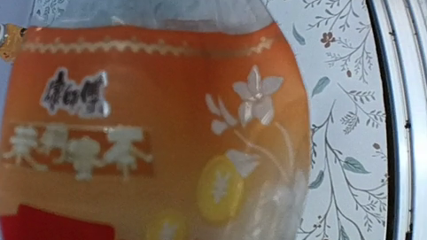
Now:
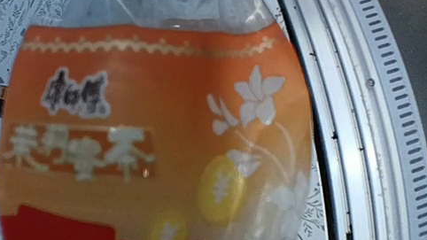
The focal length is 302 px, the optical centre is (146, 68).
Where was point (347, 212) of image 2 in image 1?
[410, 210]
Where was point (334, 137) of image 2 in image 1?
[407, 126]
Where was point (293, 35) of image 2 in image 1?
[372, 11]
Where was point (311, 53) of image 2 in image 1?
[390, 32]
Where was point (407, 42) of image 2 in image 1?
out of view
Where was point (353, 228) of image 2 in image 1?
[414, 227]
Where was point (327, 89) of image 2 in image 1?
[404, 72]
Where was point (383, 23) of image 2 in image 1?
out of view
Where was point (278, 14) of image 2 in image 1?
out of view
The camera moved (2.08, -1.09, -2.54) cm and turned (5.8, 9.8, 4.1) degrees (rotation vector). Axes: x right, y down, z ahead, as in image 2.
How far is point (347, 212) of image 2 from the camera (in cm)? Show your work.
Same point in image 1: (410, 210)
Lens distortion: too large to triangulate
Estimated depth ~ 26.3 cm
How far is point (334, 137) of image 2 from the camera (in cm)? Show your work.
Same point in image 1: (407, 126)
Lens distortion: too large to triangulate
Estimated depth ~ 29.9 cm
